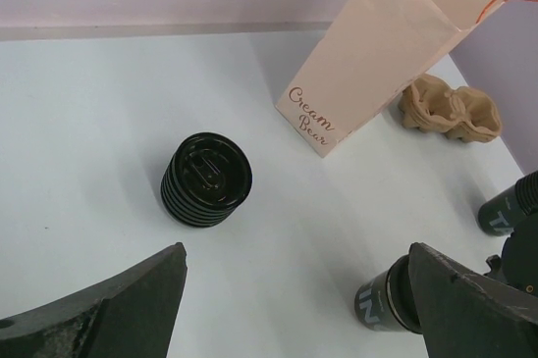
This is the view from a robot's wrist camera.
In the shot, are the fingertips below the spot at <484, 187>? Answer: yes
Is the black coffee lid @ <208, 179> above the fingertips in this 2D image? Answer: yes
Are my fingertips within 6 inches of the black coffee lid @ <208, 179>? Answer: no
